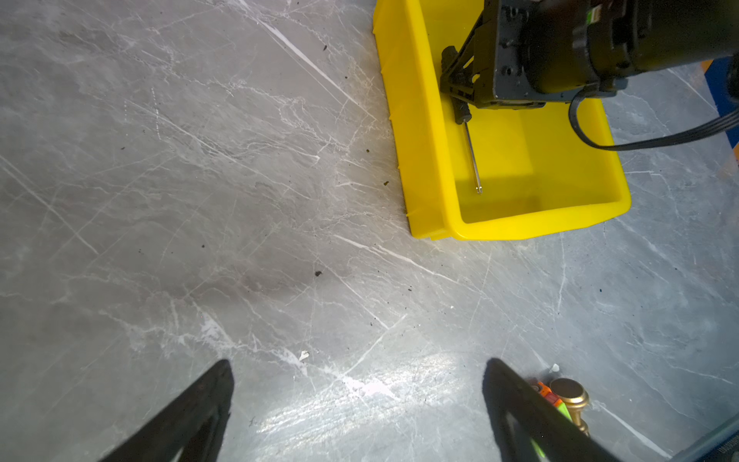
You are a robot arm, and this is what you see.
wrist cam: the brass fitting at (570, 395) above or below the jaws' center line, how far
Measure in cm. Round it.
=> down: 14
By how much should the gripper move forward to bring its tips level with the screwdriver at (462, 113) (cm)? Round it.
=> 22
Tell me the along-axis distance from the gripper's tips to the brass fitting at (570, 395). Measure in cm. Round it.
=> 8
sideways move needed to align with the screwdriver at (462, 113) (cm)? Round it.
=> right: 10
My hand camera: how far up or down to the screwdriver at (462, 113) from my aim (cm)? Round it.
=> up: 7
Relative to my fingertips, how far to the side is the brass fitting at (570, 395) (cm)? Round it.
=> right: 18
